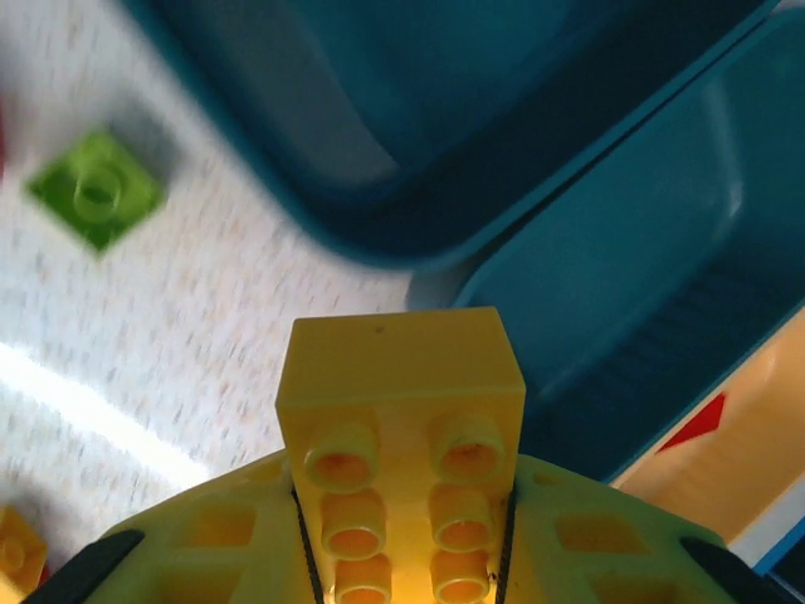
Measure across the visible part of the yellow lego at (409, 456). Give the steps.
Physical size ≈ 3.2 cm
Endpoints: (289, 456), (515, 456)
Size in pixels = 515 - 289 = 226 px
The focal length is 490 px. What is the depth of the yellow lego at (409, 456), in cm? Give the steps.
Depth = focal length × physical size / size in pixels = 490 × 3.2 / 226 = 6.9 cm
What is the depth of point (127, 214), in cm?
17.0
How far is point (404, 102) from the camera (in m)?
0.21
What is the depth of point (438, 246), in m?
0.18
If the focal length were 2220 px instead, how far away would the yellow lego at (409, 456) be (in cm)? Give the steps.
Depth = focal length × physical size / size in pixels = 2220 × 3.2 / 226 = 31.4 cm
